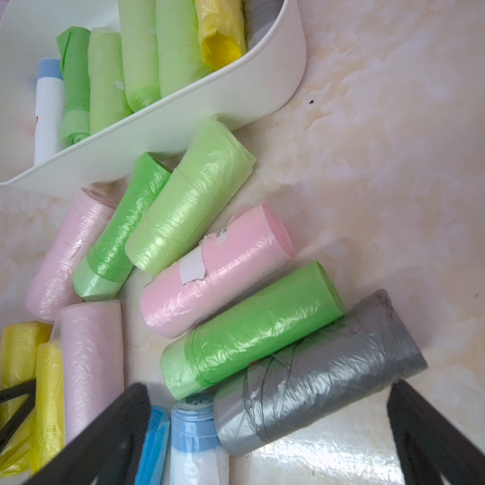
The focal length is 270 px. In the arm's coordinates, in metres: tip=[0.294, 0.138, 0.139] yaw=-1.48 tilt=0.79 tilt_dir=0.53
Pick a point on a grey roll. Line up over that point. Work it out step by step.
Grey roll: pixel (321, 369)
Going straight down, the gripper lands at: (319, 359)
Offset right in the image ≈ 0.001 m
Offset up in the image ≈ -0.005 m
Image right, in the arm's axes = (cos(yaw), sin(yaw)) = (cos(-1.48), sin(-1.48)) = (0.091, -0.996)
Image up, in the arm's axes = (-sin(yaw), cos(yaw)) = (0.996, 0.091)
Move = offset right * image right + offset up * image up = 0.001 * (0.091, -0.996) + (-0.005) * (0.996, 0.091) = (-0.005, -0.001) m
New position = tip + move = (0.294, 0.138) + (-0.005, -0.001) = (0.289, 0.137) m
Length of the move = sqrt((-0.005)^2 + (-0.001)^2) = 0.005 m
Lined up already (within 0.02 m)? 0.005 < 0.02, so yes
